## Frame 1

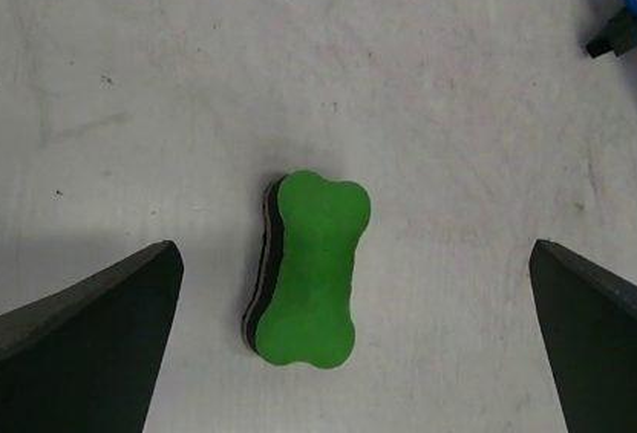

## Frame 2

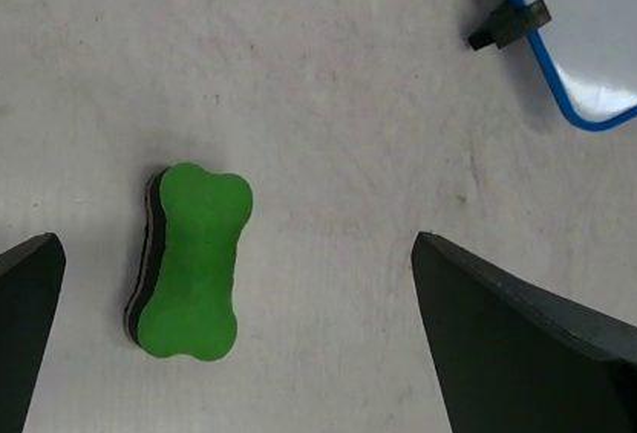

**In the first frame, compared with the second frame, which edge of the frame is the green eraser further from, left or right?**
left

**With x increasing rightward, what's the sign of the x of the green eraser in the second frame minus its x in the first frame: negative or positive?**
negative

